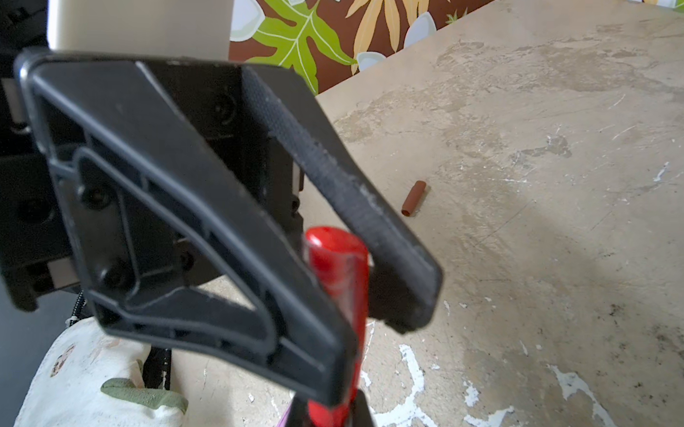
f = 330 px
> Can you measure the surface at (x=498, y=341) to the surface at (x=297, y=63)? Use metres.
Close to 0.528 metres.
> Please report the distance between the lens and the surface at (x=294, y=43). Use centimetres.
I'd say 58.0 centimetres.
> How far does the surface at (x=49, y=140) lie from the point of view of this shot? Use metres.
Somewhere near 0.064 metres.
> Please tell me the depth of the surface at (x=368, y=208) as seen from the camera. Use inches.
Looks like 2.9 inches.
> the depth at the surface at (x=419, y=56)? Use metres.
That's 0.570 metres.
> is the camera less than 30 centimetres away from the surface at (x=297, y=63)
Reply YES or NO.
NO
